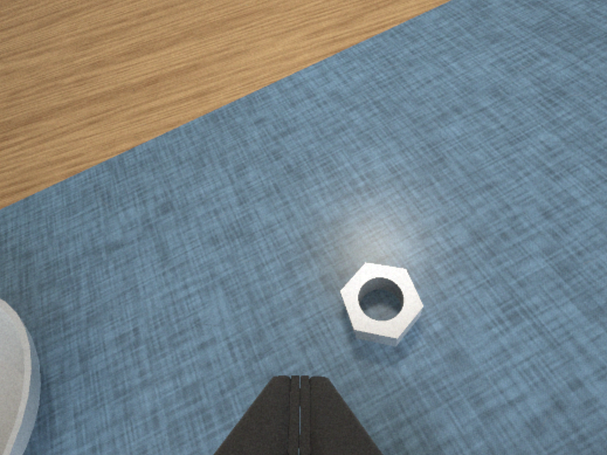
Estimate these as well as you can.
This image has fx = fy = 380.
the spot at pixel [47, 114] depth value = 30.8 cm
the spot at pixel [126, 454] depth value = 17.4 cm
the nut seen at [391, 284] depth value = 18.0 cm
the spot at pixel [345, 143] depth value = 23.9 cm
the spot at pixel [132, 19] depth value = 35.8 cm
the spot at pixel [430, 98] depth value = 24.5 cm
the spot at pixel [411, 360] z-depth = 17.3 cm
